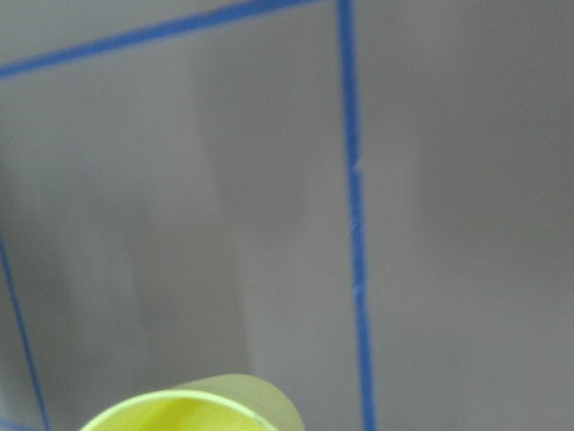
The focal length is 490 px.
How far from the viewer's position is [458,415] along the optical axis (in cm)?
32.2

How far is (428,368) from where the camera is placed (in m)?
0.323

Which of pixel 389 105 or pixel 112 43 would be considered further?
pixel 112 43

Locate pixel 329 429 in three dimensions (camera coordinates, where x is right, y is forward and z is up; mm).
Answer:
(32, 370, -164)

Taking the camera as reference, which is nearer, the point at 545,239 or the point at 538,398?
the point at 545,239

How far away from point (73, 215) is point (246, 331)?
0.199m

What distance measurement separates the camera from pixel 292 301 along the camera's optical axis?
358mm

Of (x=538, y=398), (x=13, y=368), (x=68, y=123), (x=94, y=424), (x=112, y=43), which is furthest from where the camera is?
(x=13, y=368)

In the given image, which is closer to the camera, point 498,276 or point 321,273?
point 498,276

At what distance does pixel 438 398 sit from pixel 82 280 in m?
0.334

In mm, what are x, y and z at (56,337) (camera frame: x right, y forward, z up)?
(-245, 505, -130)

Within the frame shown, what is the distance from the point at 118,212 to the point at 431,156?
0.869 feet

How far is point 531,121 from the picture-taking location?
262 mm

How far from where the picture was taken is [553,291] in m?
0.277

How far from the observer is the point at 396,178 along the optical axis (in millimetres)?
302

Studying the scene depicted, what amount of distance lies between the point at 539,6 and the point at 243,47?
173 millimetres

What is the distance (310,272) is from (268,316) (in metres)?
0.055

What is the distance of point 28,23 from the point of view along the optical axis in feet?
1.343

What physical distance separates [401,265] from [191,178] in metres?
0.169

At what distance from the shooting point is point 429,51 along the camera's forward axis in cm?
27.6

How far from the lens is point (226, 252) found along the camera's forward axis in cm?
37.4

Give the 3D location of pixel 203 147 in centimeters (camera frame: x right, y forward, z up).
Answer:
(-6.2, 35.9, 5.1)

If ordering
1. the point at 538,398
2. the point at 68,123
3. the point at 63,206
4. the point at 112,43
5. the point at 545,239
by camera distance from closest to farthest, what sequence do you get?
the point at 545,239 → the point at 538,398 → the point at 112,43 → the point at 68,123 → the point at 63,206
